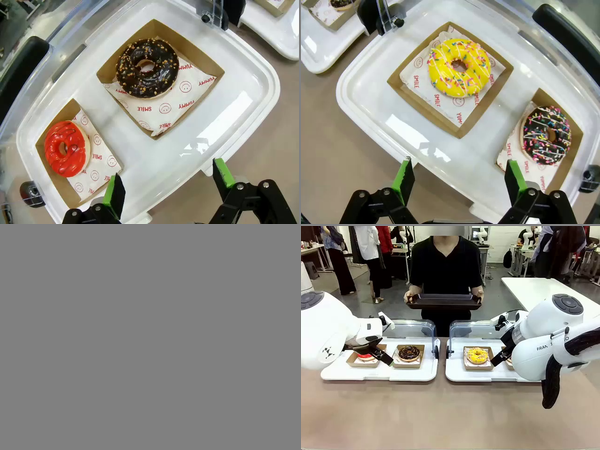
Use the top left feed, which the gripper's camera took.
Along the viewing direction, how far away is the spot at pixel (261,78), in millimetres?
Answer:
Roughly 224 mm from the viewpoint.
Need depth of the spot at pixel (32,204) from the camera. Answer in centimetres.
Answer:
Approximately 20.9 cm.
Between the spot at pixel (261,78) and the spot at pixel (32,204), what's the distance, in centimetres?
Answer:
Straight line: 42.7 cm.
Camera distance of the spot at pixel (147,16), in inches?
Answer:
I'd estimate 10.7 in.
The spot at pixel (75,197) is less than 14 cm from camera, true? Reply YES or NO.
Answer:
NO.
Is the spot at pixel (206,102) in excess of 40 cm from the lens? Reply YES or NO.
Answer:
NO.
